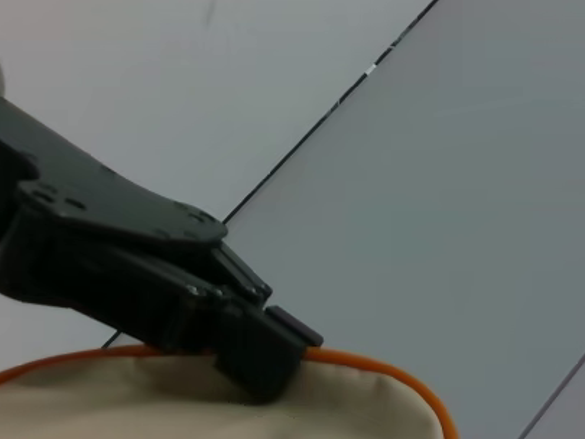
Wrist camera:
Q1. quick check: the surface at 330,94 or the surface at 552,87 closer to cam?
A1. the surface at 552,87

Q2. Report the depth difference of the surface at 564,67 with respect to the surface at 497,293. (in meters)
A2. approx. 0.114 m

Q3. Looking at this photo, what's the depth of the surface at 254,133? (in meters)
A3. approx. 0.919 m

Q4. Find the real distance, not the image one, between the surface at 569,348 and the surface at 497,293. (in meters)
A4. approx. 0.084 m

